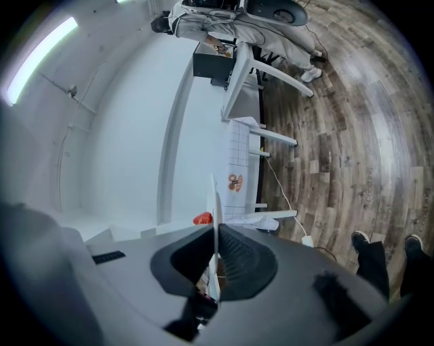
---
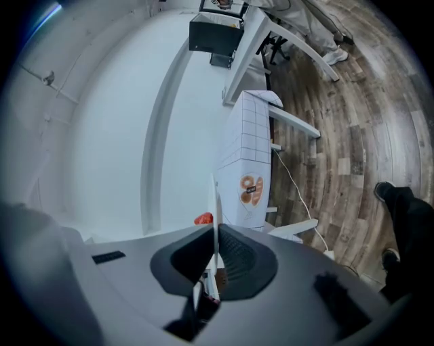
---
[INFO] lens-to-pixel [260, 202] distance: 0.39m
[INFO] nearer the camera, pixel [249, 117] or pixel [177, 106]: Pixel [249, 117]
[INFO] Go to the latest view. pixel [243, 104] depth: 0.40m
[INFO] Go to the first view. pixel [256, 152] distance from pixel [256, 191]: 0.54m
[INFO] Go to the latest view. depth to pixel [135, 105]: 0.70m
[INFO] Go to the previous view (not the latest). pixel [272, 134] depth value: 0.82m
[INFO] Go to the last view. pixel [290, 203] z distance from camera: 0.84m
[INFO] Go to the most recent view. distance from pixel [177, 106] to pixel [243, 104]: 0.81m
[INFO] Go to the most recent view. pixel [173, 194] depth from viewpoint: 0.93m
